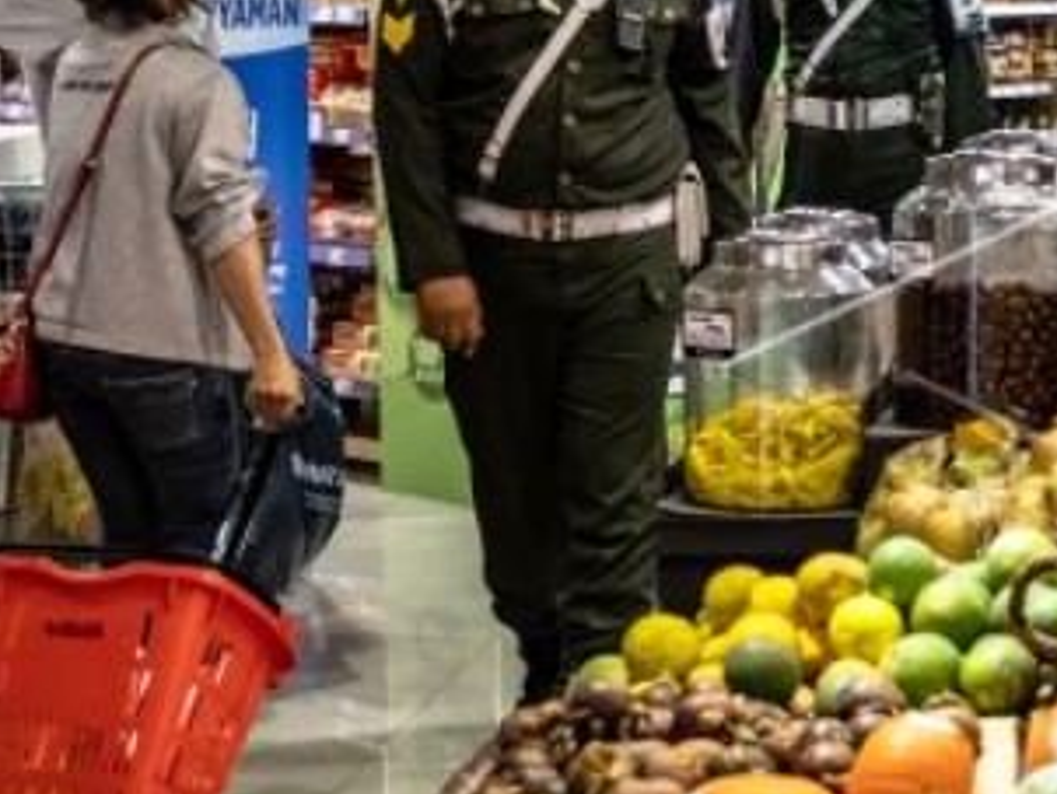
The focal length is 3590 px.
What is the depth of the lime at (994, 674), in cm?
388.3
